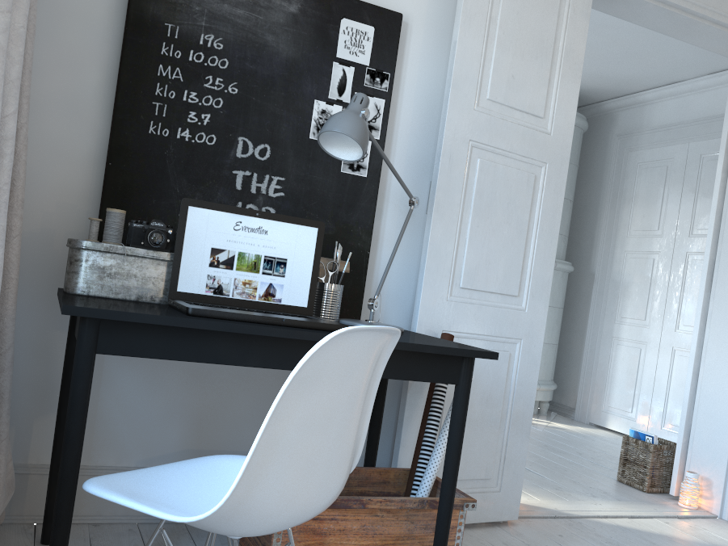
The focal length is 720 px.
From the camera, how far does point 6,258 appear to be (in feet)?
6.28

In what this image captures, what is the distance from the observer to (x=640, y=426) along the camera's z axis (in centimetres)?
557

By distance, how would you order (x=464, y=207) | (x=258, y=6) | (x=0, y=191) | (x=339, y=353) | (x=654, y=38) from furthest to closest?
(x=654, y=38), (x=464, y=207), (x=258, y=6), (x=0, y=191), (x=339, y=353)

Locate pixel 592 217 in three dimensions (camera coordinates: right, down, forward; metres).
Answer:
(2.05, -0.49, 6.47)

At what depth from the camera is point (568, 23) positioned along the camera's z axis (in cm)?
293

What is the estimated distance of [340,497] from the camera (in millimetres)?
2030

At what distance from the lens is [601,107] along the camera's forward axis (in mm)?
6452

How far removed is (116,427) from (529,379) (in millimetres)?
1613

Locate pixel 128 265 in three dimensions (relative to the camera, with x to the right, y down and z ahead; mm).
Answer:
(-664, -21, 2004)

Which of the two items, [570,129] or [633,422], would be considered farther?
[633,422]

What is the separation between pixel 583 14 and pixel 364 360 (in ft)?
7.38

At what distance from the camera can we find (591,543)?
9.35 ft

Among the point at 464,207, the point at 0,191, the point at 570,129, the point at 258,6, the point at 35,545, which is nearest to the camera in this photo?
the point at 0,191

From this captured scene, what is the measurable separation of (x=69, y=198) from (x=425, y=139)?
1.31m

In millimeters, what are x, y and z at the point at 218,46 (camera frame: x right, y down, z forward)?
(-484, -754, 2397)

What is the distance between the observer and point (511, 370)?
2893 millimetres

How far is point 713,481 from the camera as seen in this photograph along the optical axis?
11.8 feet

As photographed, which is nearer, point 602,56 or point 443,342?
point 443,342

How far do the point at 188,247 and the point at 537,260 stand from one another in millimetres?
1486

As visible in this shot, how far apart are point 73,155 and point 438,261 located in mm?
1296

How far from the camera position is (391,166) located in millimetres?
2402

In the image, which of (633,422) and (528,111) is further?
(633,422)

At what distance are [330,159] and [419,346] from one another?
3.03ft
